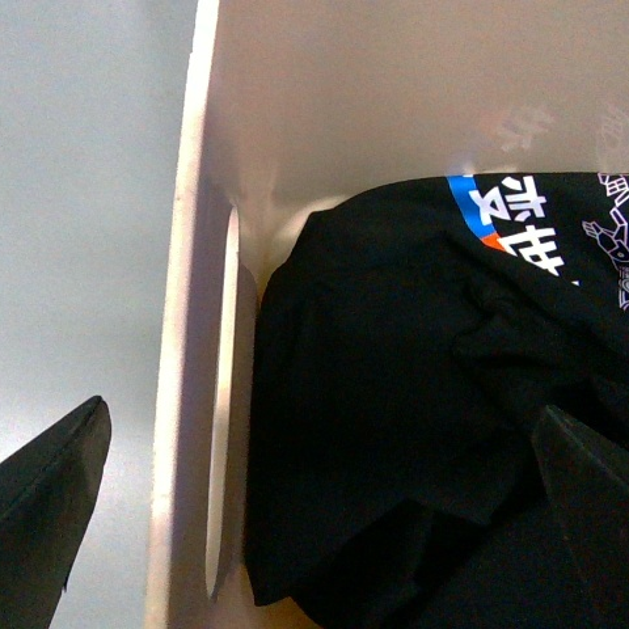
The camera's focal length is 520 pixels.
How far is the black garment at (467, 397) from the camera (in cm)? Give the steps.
Physical size ~ 17.7 cm
Opposite edges: (467, 180), (467, 556)
Size in the image = 556 - 180 = 376 px
Depth = focal length * physical size / size in the image = 520 * 17.7 / 376 = 24.5 cm
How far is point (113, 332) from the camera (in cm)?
29.2
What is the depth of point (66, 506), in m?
0.084
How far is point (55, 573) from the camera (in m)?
0.083
